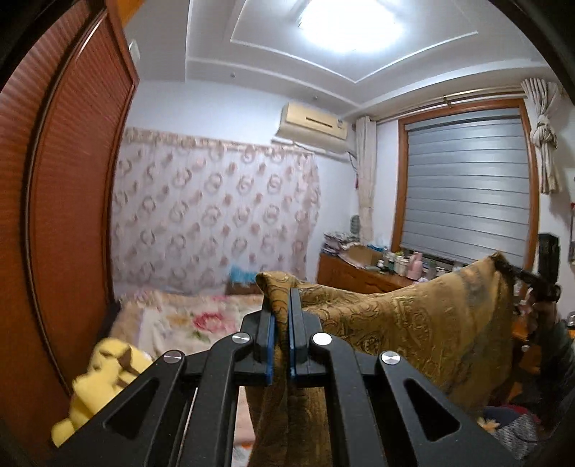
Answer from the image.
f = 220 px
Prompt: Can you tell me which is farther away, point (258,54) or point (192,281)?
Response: point (192,281)

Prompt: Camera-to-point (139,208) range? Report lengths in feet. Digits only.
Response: 5.9

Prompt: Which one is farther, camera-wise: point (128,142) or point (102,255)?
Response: point (128,142)

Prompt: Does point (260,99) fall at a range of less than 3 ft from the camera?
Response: No

